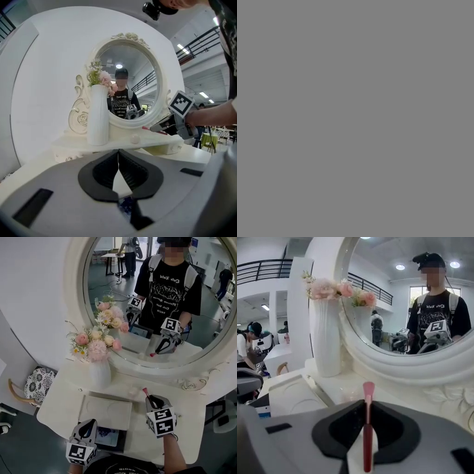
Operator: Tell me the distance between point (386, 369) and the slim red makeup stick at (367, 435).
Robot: 126 millimeters or so.
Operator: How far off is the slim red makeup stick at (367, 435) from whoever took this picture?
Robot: Close to 79 millimeters.
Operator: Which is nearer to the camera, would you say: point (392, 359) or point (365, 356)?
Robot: Pretty sure it's point (392, 359).
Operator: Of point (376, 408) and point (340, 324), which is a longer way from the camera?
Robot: Point (340, 324) lies farther out.
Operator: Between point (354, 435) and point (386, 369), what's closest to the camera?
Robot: The nearer one is point (354, 435).
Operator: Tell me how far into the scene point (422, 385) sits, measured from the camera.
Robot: Roughly 113 millimeters.
